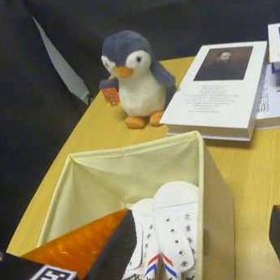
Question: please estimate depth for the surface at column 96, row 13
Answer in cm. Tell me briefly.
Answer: The surface at column 96, row 13 has a depth from the camera of 84 cm.

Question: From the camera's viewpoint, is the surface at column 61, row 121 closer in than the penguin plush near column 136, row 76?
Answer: no

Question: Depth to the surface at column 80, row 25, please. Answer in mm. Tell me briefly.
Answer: The camera sees the surface at column 80, row 25 at a depth of 916 mm.

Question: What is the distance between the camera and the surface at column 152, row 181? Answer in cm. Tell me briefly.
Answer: From the viewpoint of this photo, the surface at column 152, row 181 is 38 cm away.

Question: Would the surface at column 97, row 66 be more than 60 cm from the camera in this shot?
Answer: yes

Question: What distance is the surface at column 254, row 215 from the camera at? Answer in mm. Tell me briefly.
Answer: The surface at column 254, row 215 sits 358 mm from the camera.

